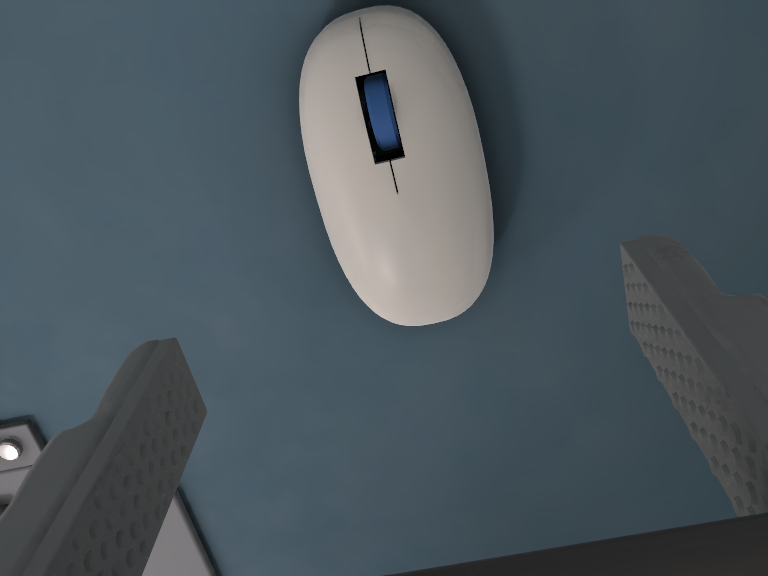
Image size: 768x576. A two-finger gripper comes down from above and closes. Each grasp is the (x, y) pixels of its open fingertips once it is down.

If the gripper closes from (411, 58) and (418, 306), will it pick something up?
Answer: No

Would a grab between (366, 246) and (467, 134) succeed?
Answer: No

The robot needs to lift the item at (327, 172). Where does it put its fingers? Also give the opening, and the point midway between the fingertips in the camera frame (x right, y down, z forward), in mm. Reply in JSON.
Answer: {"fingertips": [[289, 192], [513, 139]], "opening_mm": 79, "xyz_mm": [5, -41, 250]}

